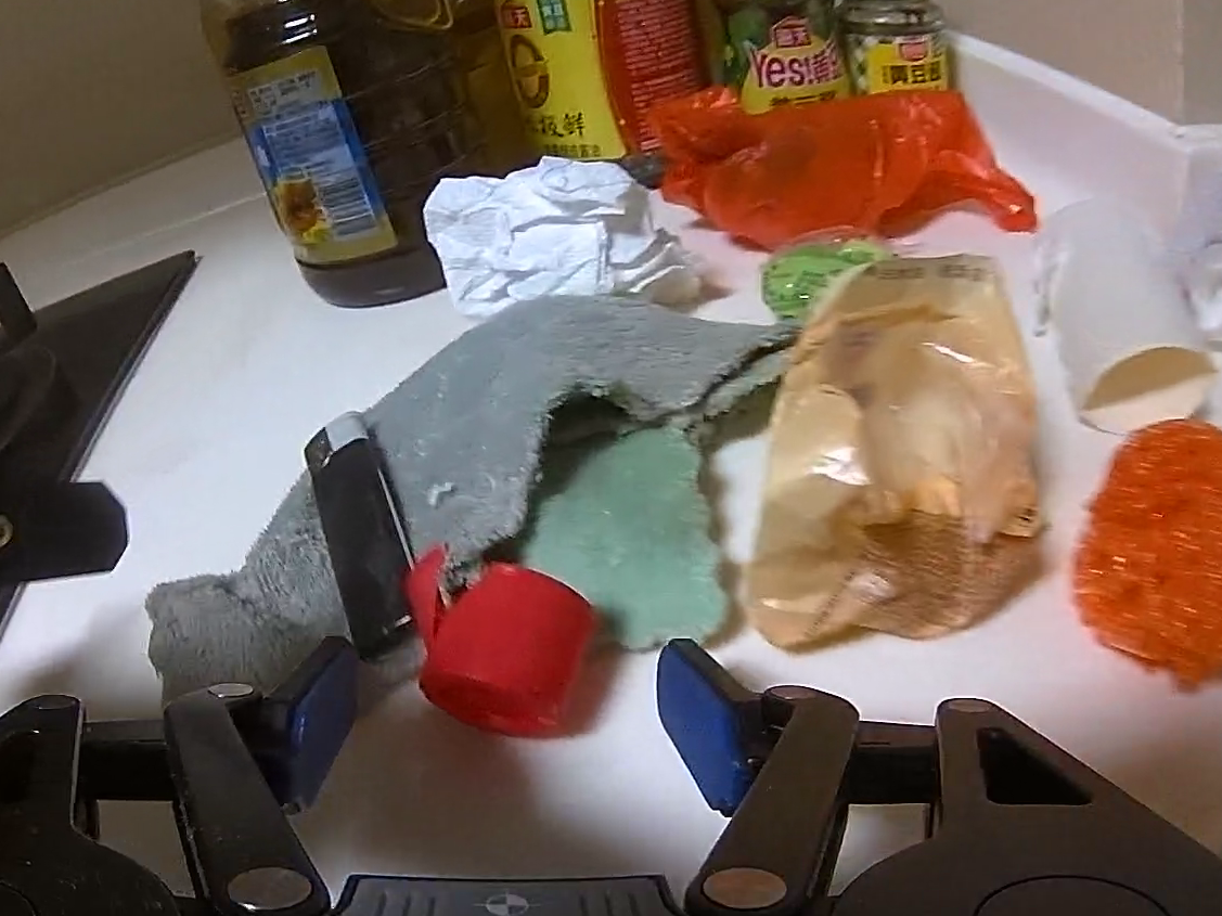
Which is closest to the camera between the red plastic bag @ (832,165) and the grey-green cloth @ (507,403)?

grey-green cloth

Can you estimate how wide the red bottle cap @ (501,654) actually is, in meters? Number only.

0.031

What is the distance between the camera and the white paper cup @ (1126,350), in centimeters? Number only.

17.9

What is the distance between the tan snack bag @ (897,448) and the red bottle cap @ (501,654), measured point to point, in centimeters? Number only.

8.7

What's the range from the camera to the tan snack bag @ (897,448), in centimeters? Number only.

14.6

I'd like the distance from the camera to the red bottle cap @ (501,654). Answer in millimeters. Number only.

129

